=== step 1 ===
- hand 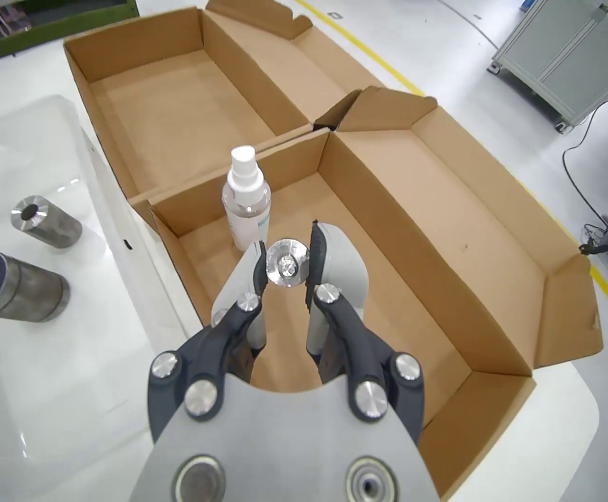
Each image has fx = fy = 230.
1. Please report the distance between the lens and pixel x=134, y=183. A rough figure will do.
11 in
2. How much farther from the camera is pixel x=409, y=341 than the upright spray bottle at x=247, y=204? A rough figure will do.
3 in
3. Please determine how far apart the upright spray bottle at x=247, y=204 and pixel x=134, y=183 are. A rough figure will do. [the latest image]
8 in
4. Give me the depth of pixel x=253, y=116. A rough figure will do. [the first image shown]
13 in
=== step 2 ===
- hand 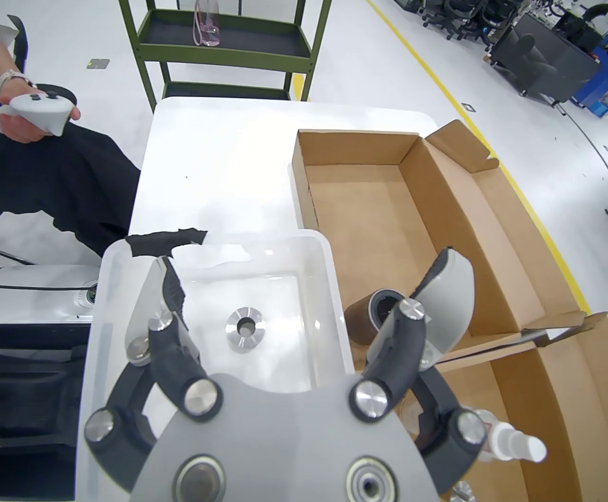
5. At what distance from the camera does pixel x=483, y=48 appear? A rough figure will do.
111 in
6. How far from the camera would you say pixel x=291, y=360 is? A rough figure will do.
10 in
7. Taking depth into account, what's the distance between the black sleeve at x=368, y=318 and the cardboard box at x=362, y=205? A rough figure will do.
8 in
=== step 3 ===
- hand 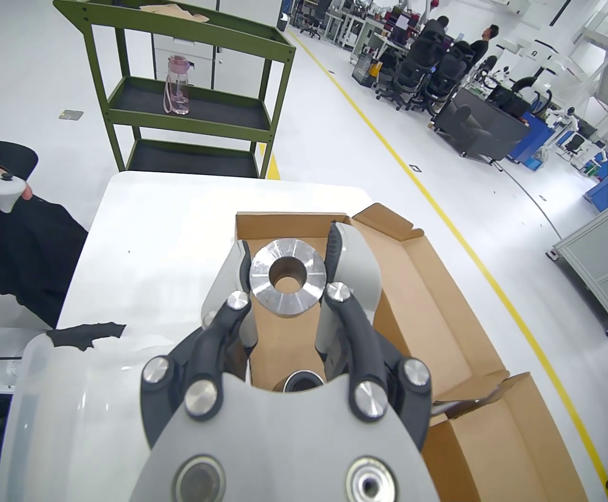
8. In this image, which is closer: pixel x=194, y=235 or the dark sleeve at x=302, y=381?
the dark sleeve at x=302, y=381
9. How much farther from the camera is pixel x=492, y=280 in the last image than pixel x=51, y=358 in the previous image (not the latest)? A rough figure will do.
39 in
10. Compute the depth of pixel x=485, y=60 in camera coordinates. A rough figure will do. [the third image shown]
115 in
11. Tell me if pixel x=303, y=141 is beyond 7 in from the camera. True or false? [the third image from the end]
true
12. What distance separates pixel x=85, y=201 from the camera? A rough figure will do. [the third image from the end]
10 in
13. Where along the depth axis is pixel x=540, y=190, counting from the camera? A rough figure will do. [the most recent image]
117 in
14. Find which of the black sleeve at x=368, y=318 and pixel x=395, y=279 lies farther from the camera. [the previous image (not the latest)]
pixel x=395, y=279
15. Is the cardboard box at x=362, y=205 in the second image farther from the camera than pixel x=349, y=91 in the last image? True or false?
false
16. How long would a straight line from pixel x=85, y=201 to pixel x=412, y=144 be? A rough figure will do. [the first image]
18 in
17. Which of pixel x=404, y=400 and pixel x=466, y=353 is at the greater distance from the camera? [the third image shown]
pixel x=466, y=353
